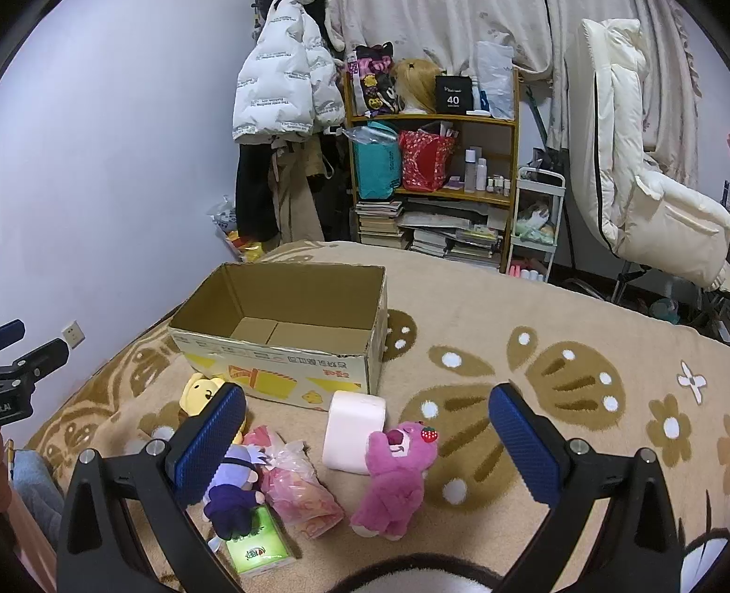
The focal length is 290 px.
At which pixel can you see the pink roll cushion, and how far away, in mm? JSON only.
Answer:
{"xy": [352, 432], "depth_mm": 239}

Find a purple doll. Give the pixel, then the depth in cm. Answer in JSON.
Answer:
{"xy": [233, 492], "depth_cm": 18.3}

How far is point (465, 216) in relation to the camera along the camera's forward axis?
1.163m

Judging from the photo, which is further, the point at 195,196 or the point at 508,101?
the point at 195,196

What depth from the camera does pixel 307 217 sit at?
1261 mm

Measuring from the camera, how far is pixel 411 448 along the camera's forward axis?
22.1 centimetres

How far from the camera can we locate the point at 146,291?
1.015 metres

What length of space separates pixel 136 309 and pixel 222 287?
995mm

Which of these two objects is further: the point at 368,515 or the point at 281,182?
the point at 281,182

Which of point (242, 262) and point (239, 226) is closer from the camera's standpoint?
point (242, 262)

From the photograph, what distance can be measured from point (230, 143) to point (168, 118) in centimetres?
36.9

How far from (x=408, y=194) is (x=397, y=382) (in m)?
1.007

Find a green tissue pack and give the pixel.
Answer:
[256, 546]

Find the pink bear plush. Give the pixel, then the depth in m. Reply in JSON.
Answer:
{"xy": [397, 478], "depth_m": 0.199}

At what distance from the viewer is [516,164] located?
87.6 centimetres

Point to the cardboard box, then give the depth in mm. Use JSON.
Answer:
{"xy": [284, 366], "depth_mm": 271}

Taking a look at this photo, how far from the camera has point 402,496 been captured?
0.606ft

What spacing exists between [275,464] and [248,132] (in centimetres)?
96.8

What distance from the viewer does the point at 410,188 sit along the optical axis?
1126mm

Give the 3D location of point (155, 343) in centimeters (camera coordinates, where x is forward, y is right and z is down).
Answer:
(42.7, -38.9, 8.5)

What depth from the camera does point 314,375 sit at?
27.1 centimetres

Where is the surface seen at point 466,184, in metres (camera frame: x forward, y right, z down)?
(1.086, 0.419, -0.468)
